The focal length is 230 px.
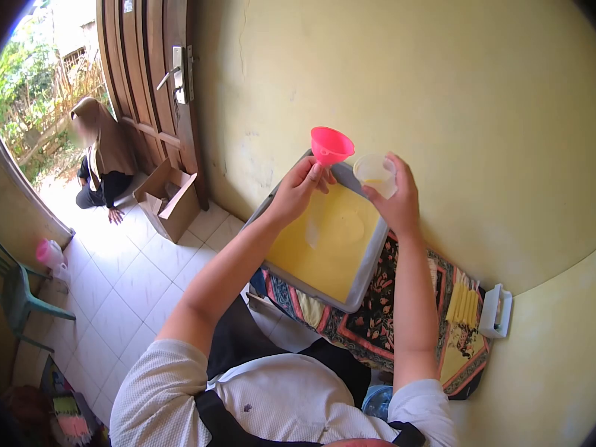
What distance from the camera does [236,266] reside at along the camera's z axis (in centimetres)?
39.9

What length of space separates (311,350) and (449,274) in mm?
646

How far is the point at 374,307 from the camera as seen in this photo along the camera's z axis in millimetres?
592

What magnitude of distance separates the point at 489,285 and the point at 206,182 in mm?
1528

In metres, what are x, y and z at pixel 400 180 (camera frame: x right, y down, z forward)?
(0.190, -0.081, 0.392)

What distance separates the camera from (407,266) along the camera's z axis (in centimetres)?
40.7

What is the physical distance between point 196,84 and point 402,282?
103.5 centimetres

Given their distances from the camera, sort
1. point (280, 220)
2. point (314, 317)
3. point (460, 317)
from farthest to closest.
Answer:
point (460, 317)
point (314, 317)
point (280, 220)

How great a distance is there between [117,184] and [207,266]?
1521 millimetres

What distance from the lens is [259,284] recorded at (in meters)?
0.563

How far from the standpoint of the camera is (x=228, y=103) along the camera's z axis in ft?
2.555

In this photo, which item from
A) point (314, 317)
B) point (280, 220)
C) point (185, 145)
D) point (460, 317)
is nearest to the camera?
point (280, 220)

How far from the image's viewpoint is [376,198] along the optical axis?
1.364 feet

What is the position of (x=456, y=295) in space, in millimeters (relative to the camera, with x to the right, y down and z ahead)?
(565, 257, 646)

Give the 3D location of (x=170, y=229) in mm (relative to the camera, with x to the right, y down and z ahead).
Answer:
(-673, 30, 1079)

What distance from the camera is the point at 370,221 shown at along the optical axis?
0.658 metres

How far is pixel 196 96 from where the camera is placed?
2.747ft

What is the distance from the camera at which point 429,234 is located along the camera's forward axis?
29.01 inches

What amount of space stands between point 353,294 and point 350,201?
0.939 feet

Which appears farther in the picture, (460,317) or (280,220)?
(460,317)

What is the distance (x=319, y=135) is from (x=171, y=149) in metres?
1.025

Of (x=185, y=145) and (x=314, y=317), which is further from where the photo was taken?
(x=185, y=145)
